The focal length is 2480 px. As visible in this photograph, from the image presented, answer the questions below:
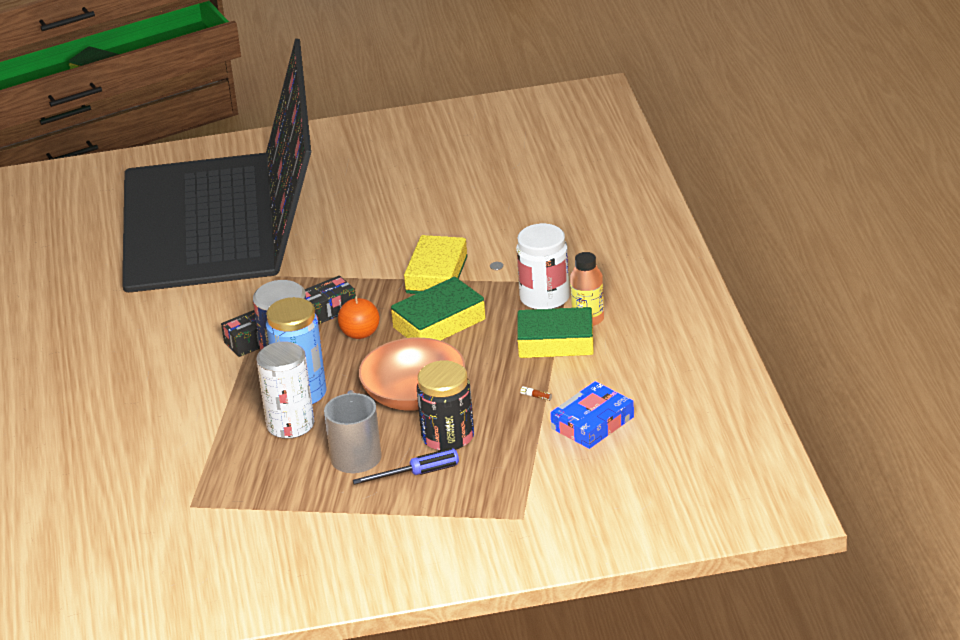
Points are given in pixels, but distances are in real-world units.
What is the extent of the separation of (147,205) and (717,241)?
1338 mm

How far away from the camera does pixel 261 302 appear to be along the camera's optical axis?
346.5 centimetres

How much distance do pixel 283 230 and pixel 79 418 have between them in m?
0.441

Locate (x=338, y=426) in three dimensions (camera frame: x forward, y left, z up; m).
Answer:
(3.274, 0.187, -0.140)

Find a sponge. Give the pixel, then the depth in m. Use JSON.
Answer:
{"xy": [439, 311], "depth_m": 3.542}

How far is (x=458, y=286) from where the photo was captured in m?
3.591

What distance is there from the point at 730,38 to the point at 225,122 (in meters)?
1.119

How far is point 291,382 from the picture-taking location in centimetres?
333.1

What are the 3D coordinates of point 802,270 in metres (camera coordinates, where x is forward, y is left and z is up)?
(4.693, -0.610, 0.094)

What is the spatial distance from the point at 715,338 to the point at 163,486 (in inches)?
31.67

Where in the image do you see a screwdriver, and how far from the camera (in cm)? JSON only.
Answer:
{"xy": [420, 465], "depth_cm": 328.9}

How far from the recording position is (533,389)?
11.233ft

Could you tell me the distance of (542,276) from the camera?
355.4cm

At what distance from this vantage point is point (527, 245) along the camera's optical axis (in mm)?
3539

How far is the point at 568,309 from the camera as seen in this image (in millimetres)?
3529

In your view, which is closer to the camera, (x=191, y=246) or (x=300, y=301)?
(x=300, y=301)

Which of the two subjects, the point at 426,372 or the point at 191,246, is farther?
the point at 191,246

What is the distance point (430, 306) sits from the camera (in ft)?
11.661

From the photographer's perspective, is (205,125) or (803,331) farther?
(205,125)
